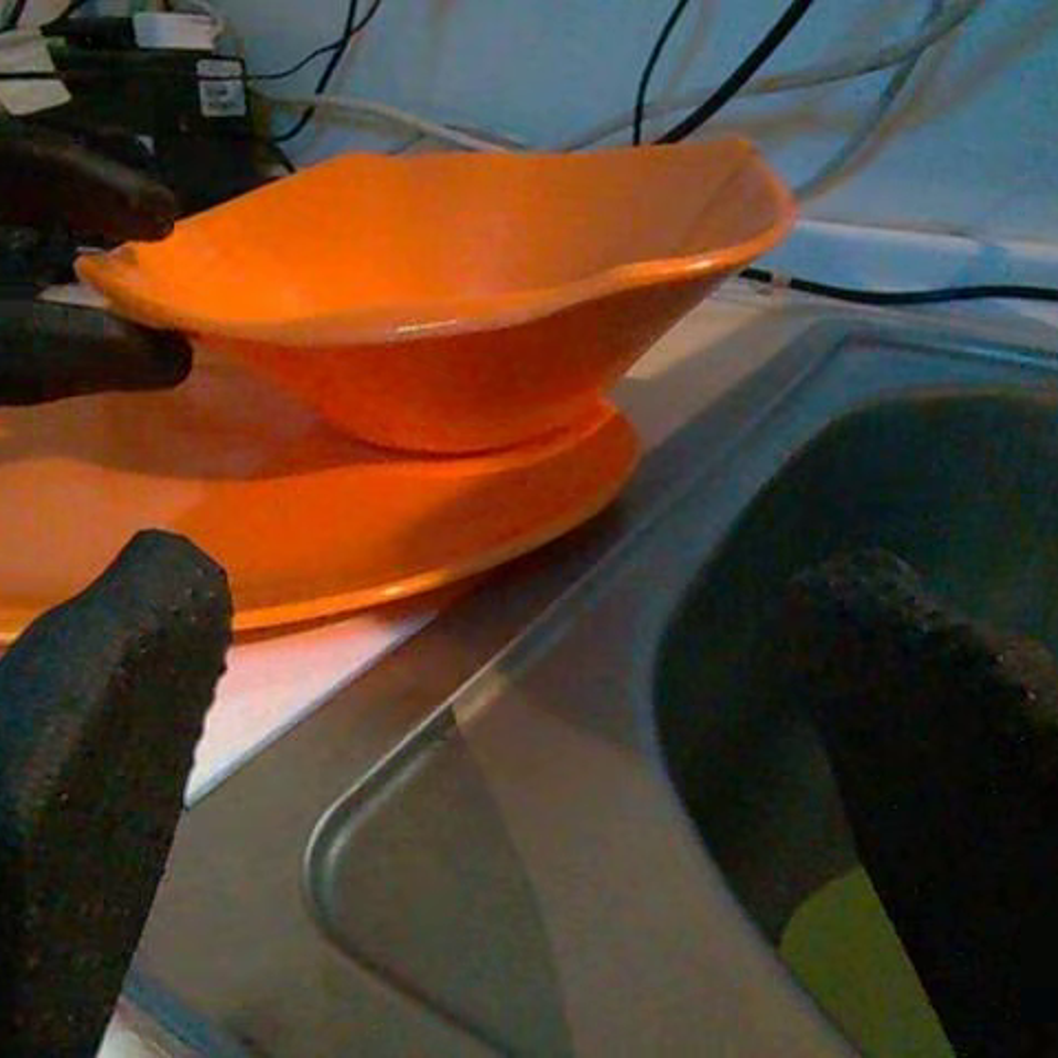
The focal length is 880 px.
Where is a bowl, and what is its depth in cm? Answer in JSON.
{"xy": [437, 276], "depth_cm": 33.8}
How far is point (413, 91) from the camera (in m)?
0.582
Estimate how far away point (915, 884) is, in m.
0.079
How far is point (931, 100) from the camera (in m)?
0.423
